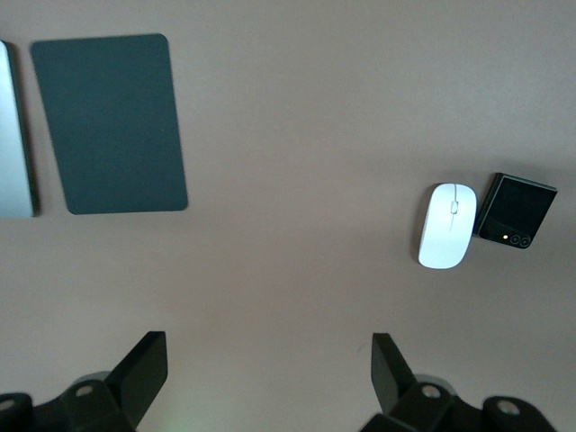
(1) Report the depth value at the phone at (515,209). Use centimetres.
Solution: It's roughly 42.7 centimetres from the lens.
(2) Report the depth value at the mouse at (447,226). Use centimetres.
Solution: It's roughly 42.4 centimetres from the lens.
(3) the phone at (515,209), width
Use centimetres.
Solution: Roughly 7.9 centimetres.
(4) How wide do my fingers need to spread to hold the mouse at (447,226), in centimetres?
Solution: Best guess: 5.9 centimetres.
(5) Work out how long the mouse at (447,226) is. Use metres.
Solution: Somewhere around 0.110 metres.
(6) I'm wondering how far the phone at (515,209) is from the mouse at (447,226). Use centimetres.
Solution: 8.8 centimetres
